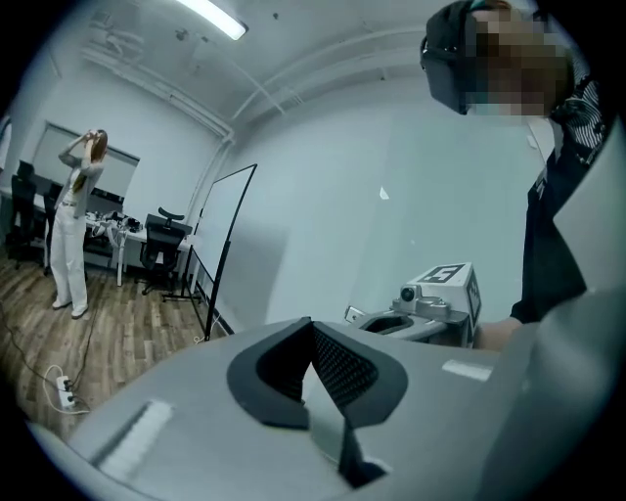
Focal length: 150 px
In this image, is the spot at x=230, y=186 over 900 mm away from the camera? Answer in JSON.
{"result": true}

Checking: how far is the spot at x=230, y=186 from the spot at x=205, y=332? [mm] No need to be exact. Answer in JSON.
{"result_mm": 1227}

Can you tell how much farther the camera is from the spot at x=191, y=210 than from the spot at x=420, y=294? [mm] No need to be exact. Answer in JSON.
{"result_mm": 1960}

